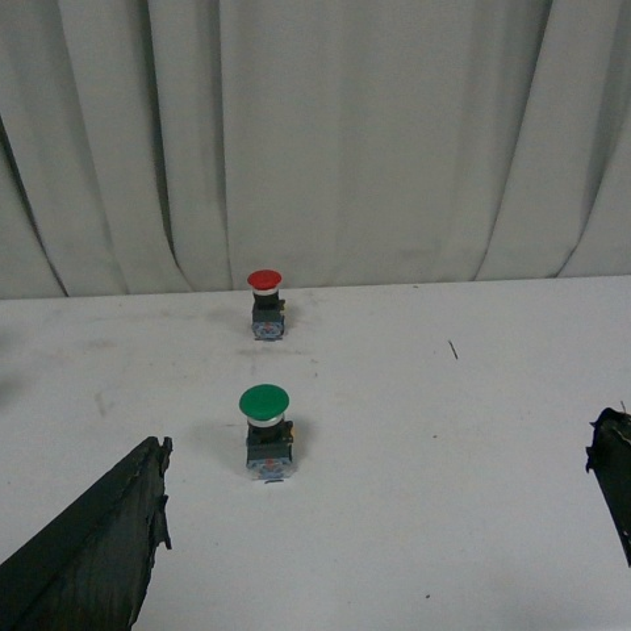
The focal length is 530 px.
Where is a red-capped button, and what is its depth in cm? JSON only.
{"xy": [264, 279], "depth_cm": 57.9}
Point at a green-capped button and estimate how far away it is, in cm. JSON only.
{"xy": [264, 401], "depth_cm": 39.6}
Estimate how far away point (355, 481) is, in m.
0.427
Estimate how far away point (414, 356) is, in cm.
57.5
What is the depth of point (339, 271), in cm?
70.1
